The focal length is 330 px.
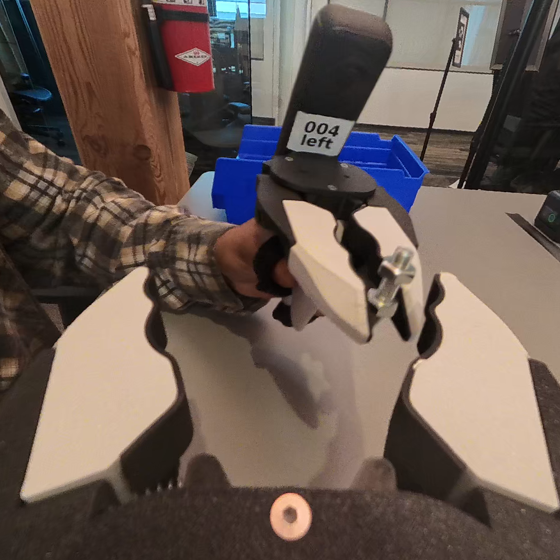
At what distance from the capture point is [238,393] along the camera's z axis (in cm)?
26.7

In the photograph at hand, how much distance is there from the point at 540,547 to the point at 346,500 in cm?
3.0

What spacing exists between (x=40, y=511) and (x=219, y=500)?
1.15 inches

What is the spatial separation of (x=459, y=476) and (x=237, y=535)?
40mm

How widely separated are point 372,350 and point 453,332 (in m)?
0.23

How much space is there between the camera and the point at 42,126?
2803 mm

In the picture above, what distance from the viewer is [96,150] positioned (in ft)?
2.39

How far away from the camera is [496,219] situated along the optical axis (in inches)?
22.01

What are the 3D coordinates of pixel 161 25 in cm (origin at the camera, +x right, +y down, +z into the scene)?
(-21.2, -45.8, 62.2)

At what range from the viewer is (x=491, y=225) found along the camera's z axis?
1.772 feet

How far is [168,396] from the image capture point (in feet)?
0.23

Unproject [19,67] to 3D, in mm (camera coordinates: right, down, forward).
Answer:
(-2199, -1796, 2964)

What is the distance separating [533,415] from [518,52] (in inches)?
53.16

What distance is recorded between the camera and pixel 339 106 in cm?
20.5

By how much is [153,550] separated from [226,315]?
30.3 centimetres

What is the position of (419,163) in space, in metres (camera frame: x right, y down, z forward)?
(0.199, -0.163, 0.463)

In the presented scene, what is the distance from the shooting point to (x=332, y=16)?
0.17 metres

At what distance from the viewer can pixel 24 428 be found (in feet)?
0.22
